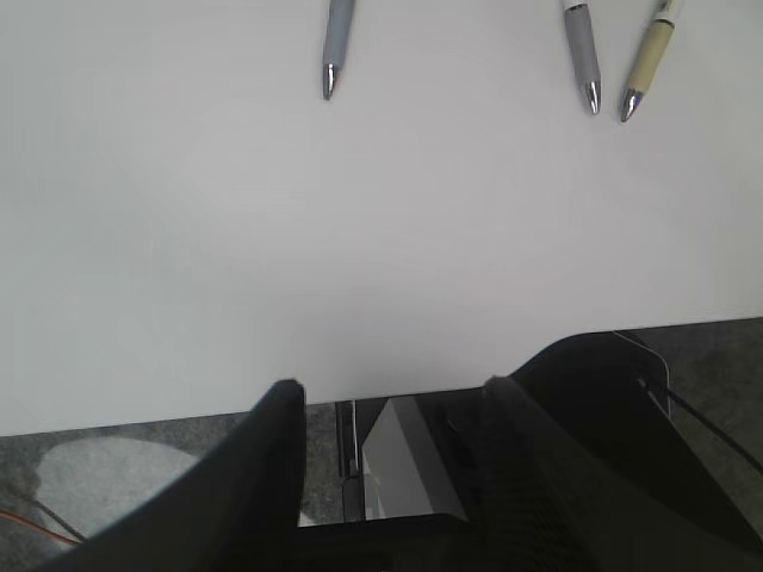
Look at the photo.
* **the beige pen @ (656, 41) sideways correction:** right by 13.9cm
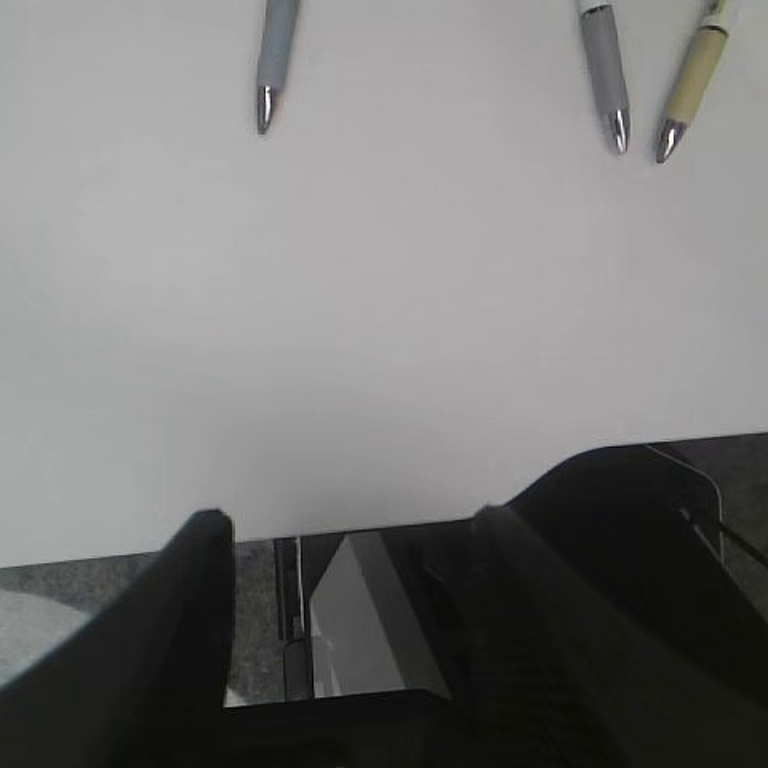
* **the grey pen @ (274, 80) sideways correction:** left by 2.7cm
